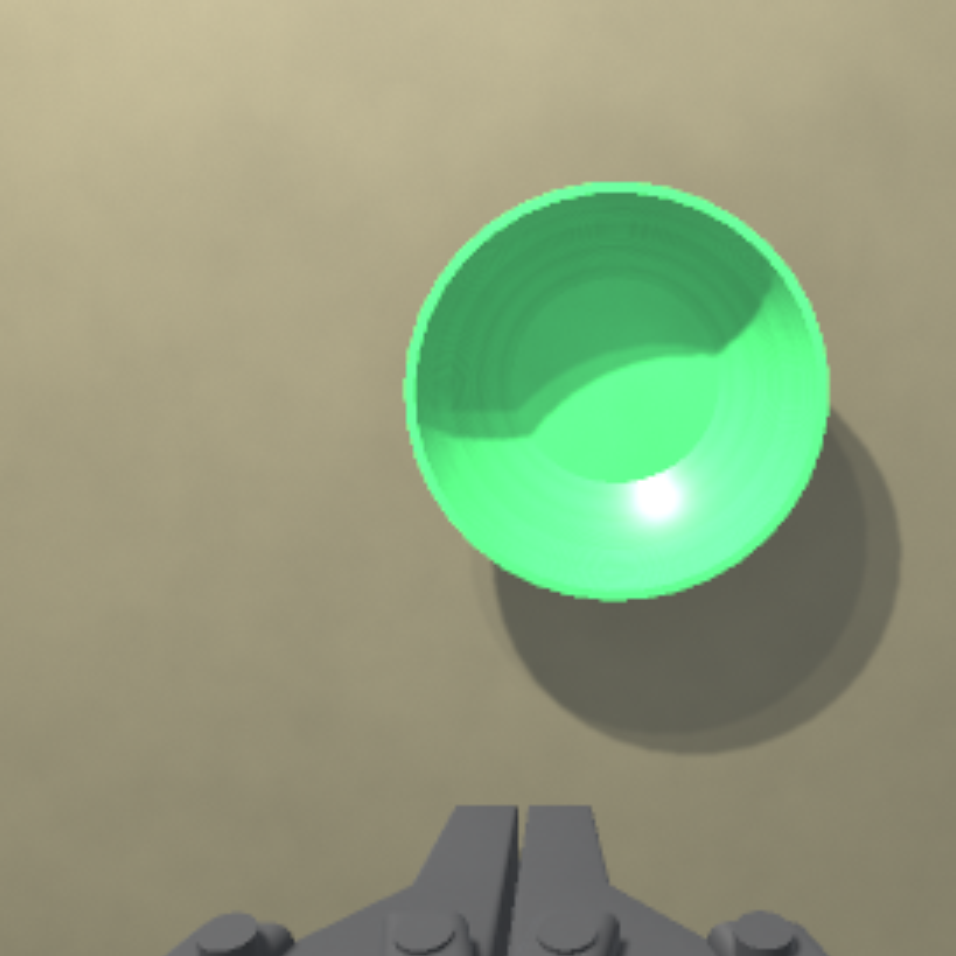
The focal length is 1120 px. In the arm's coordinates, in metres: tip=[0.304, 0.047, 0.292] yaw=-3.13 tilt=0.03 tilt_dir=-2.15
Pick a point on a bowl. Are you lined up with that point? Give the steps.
Bowl: pixel (618, 390)
Spot straight below the gripper: (579, 412)
Offset right in the image: about 0.013 m
Offset up in the image: about 0.008 m
Image right, in the arm's axes = (cos(yaw), sin(yaw)) = (cos(-3.13), sin(-3.13)) = (-1.000, -0.012)
Image up, in the arm's axes = (-sin(yaw), cos(yaw)) = (0.012, -1.000)
Move = offset right * image right + offset up * image up = 0.013 * (-1.000, -0.012) + 0.008 * (0.012, -1.000) = (-0.013, -0.008) m
Goal = tip + move = (0.304, 0.047) + (-0.013, -0.008) = (0.291, 0.039) m
Length of the move = sqrt((-0.013)^2 + (-0.008)^2) = 0.015 m
Lined up (within 0.02 m)? 0.015 < 0.02, so yes
